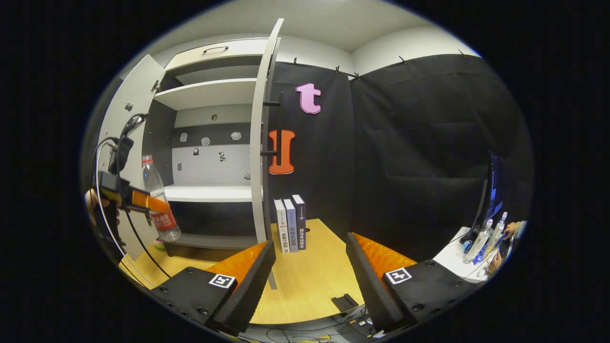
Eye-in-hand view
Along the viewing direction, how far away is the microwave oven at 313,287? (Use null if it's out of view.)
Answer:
null
Distance of the cabinet at 209,193 from the lens? (Use null if it's out of view.)
Answer:
44.6cm
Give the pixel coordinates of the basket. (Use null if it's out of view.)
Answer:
null
Where in the image can you see the wooden table? (Use null if it's out of view.)
Answer:
310,285
